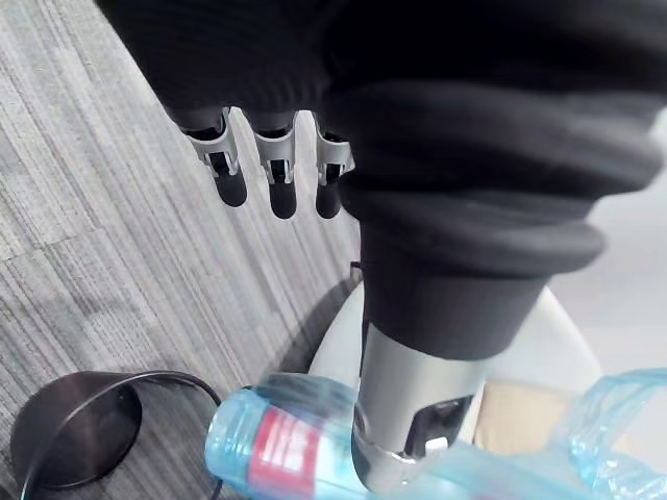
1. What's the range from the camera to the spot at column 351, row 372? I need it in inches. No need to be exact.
about 25in
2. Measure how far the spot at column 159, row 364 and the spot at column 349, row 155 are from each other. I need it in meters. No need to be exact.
about 0.61m
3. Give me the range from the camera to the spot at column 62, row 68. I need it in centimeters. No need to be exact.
about 49cm
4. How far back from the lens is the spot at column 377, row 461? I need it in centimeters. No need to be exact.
about 11cm
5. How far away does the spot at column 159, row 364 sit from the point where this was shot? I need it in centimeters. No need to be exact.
about 57cm
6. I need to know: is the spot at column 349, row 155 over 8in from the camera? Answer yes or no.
no
